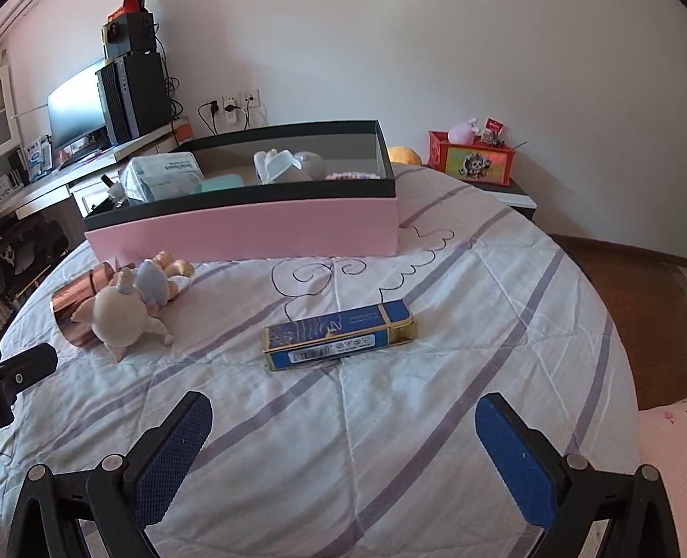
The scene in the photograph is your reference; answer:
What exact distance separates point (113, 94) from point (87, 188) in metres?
0.387

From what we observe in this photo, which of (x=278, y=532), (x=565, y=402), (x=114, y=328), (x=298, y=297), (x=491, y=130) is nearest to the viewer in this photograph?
(x=278, y=532)

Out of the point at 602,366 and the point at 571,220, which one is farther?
the point at 571,220

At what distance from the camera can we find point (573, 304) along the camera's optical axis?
175mm

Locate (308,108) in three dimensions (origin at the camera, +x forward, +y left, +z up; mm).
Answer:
(1224, 149, 742)

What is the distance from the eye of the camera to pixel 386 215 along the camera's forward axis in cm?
21.2

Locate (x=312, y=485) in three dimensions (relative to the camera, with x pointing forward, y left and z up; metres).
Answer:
(0.106, 0.012, -0.082)

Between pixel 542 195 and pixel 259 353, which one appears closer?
pixel 259 353

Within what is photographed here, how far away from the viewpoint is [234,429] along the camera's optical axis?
0.420ft

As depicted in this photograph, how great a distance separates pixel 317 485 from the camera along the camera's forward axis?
0.107m

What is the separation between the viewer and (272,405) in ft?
0.454

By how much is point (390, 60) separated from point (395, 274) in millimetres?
1267

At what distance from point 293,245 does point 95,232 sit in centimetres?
19.2

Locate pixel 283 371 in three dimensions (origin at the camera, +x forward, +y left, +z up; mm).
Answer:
(155, 31, -47)

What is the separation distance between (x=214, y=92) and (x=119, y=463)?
1.521 meters

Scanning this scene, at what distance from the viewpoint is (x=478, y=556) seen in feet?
0.244

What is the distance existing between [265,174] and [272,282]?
12.1 cm

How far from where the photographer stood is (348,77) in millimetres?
1132

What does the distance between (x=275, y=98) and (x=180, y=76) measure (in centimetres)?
48.9

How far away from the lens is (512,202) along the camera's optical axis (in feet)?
3.416

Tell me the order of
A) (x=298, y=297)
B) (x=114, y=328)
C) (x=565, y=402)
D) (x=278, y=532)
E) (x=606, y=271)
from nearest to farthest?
(x=278, y=532) → (x=565, y=402) → (x=114, y=328) → (x=298, y=297) → (x=606, y=271)

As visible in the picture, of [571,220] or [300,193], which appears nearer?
[300,193]

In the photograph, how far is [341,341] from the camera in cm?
15.7
